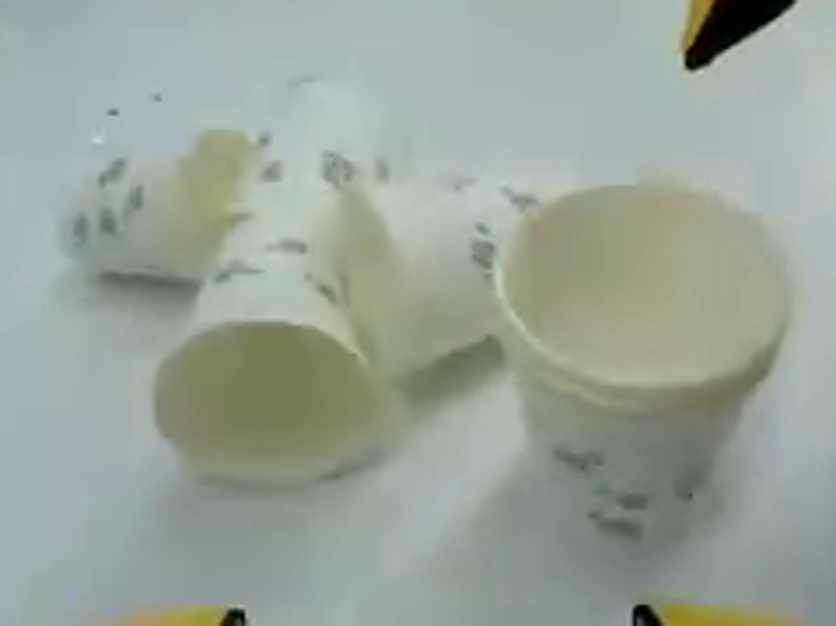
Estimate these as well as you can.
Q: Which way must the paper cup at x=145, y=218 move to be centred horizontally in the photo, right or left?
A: Right
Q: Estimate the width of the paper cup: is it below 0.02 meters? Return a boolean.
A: False
